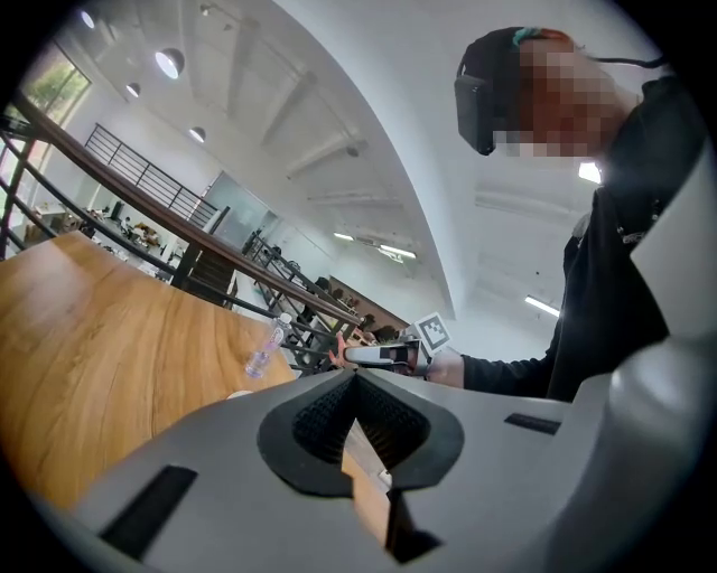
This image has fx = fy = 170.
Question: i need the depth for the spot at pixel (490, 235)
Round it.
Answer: 82 inches.

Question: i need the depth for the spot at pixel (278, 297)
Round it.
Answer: 84 inches.

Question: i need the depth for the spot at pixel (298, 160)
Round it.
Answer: 139 inches.

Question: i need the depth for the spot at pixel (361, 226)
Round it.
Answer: 191 inches.

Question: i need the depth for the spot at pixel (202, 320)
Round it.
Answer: 17 inches.

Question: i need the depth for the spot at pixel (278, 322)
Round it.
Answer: 16 inches.

